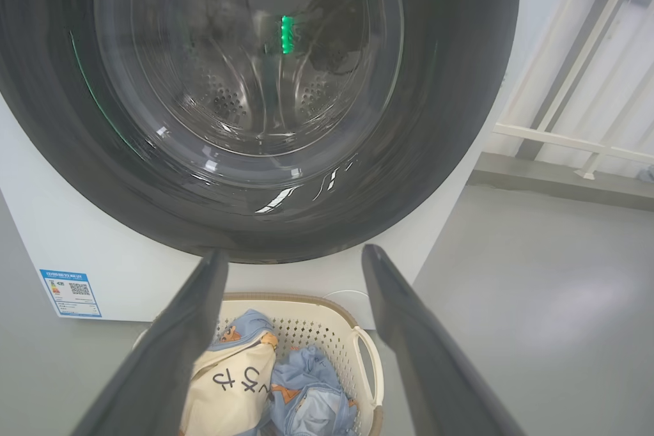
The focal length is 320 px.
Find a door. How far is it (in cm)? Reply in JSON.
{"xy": [458, 103], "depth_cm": 31.6}
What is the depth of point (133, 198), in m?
0.36
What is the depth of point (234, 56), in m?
0.35
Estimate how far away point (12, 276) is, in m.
0.59
